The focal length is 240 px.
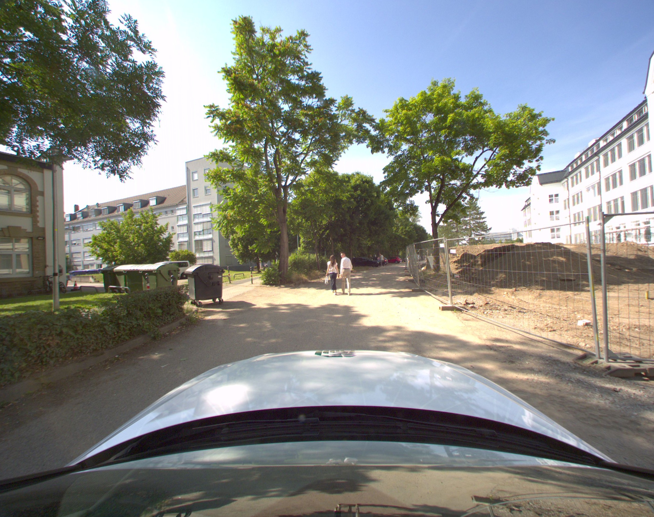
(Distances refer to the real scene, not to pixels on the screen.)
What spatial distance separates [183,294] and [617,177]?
57.3 m

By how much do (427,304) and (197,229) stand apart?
149ft

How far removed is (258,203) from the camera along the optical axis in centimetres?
1508

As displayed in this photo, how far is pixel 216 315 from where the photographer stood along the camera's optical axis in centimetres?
689

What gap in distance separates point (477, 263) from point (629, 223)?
37.6 metres

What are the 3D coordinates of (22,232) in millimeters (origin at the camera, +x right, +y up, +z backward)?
(-17546, 1351, -13902)

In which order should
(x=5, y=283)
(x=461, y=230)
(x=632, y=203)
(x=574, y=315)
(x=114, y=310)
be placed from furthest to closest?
(x=461, y=230) > (x=632, y=203) > (x=5, y=283) > (x=574, y=315) > (x=114, y=310)

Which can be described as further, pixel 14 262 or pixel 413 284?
pixel 14 262

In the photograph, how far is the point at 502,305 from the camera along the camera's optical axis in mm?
6887

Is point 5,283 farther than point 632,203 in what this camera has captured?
No

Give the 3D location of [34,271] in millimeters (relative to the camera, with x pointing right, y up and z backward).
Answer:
(-17475, -816, -14376)

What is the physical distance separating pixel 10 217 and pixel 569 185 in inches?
3236

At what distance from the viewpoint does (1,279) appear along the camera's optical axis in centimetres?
1319

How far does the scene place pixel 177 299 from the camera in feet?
19.2

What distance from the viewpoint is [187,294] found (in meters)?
6.40

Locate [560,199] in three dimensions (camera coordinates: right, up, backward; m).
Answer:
(52.95, 13.09, -56.56)

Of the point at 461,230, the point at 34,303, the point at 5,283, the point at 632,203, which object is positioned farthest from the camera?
the point at 461,230

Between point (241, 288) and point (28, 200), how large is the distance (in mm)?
13951

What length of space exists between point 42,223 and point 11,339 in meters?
18.1

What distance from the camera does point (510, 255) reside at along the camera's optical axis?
13.5m

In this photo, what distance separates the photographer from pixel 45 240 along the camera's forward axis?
14.7 m

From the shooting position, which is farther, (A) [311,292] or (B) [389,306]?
(A) [311,292]

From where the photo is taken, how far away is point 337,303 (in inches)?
329
